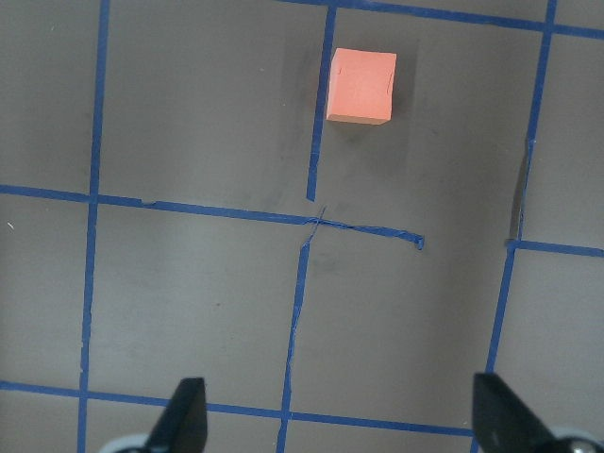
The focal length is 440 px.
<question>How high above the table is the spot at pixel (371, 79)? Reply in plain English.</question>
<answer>Relative to the table, the height of the spot at pixel (371, 79) is 5.9 centimeters.</answer>
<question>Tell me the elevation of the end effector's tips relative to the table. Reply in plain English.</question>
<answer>The tool tip's height over the table is 34.9 centimeters.</answer>
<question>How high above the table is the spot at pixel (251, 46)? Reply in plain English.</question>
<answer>Relative to the table, the height of the spot at pixel (251, 46) is 0.0 centimeters.</answer>
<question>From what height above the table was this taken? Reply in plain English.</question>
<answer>The camera is 50.0 centimeters above the table.</answer>
